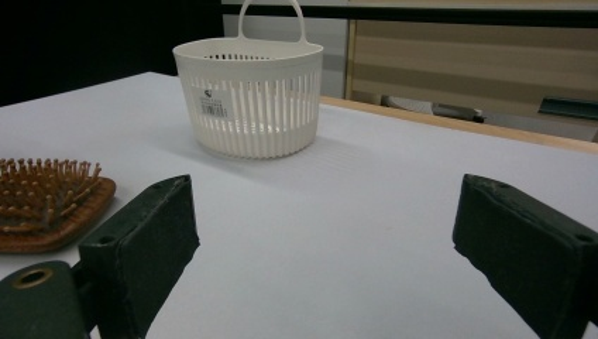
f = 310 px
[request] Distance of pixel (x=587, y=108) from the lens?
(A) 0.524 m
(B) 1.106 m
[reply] B
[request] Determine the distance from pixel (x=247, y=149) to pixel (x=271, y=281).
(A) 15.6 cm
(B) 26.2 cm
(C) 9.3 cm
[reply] A
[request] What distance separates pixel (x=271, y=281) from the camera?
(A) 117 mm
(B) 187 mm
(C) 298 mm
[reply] B
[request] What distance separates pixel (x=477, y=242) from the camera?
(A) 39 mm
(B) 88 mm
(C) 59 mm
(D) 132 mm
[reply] B
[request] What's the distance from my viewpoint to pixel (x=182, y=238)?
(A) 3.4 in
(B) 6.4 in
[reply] A
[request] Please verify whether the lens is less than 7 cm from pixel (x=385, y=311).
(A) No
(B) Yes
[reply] A
